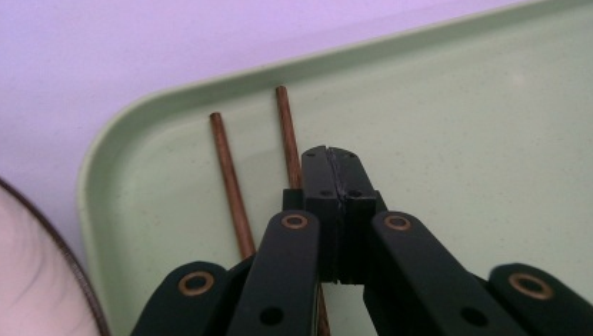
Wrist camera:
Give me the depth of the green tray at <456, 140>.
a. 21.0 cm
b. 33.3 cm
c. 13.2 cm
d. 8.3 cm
c
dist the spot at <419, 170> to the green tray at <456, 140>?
2.4 cm
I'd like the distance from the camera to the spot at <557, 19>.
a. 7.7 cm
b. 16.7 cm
b
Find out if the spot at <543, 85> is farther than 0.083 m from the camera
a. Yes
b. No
a
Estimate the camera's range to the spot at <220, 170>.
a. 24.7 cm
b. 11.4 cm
b
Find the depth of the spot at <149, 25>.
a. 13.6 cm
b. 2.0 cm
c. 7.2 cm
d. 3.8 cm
a
